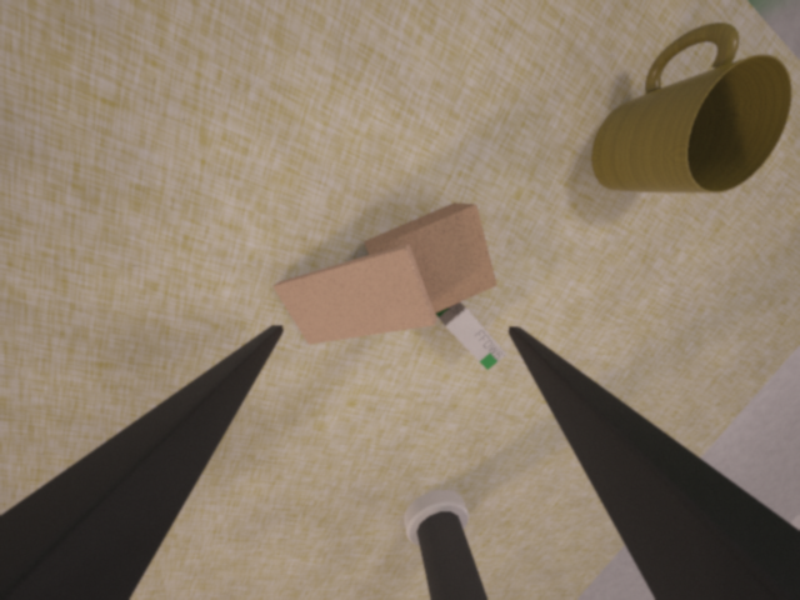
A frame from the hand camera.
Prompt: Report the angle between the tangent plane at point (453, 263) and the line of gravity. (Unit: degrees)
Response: Approximately 90°

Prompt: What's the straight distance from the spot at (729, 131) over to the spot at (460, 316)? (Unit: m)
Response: Approximately 0.264 meters

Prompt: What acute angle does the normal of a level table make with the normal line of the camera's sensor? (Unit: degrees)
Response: Approximately 23°

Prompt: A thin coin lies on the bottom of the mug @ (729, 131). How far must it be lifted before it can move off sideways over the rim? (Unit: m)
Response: Approximately 0.078 meters

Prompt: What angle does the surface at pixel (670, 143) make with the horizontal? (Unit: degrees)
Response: Approximately 90°

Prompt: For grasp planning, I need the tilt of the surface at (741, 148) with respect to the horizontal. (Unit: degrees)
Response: Approximately 90°

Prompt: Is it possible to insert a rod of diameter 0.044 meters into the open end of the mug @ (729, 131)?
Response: Yes

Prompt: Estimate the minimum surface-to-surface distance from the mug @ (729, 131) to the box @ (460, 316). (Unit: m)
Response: Approximately 0.178 meters

